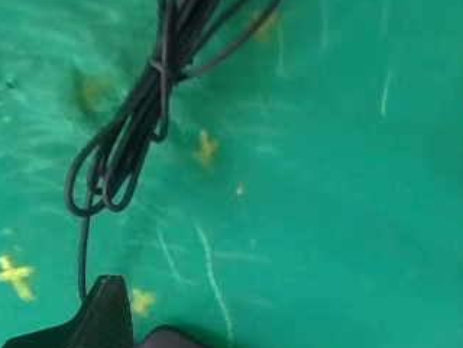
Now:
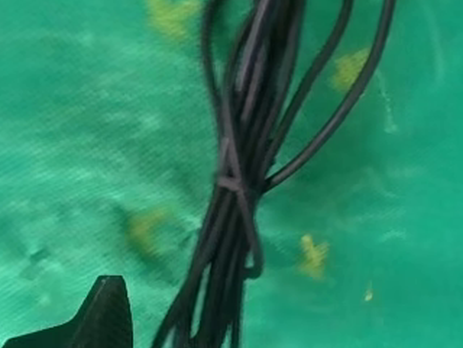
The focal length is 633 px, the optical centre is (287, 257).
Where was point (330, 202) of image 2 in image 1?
[226, 112]
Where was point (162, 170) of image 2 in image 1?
[113, 51]
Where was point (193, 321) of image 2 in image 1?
[109, 154]
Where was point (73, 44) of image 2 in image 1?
out of view
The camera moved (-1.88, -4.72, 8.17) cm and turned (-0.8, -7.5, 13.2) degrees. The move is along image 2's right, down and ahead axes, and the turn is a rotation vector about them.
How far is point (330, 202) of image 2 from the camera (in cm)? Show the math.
Match in image 1: (226, 112)
Lens distortion: small
Corrected for the turn = (226, 112) rotated by (0.8, 7.5, -13.2) degrees = (276, 112)
Parallax in y = 112 - 202 = -90 px
Pixels from centre = 112 - 257 = -145 px
Depth = (focal length * move down - pixels from centre * move ahead) / parallax = (633 * (-4.72) - (-145) * 8.17) / (-90) = (-2987.76 - (-1184.65)) / (-90) = -1803.11 / (-90) = 20.0 cm
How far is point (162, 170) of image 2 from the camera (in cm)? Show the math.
Match in image 1: (113, 51)
Lens distortion: small
Corrected for the turn = (113, 51) rotated by (0.8, 7.5, -13.2) degrees = (156, 83)
Parallax in y = 83 - 170 = -87 px
Pixels from centre = 83 - 257 = -174 px
Depth = (focal length * move down - pixels from centre * move ahead) / parallax = (633 * (-4.72) - (-174) * 8.17) / (-87) = (-2987.76 - (-1421.58)) / (-87) = -1566.18 / (-87) = 18.0 cm
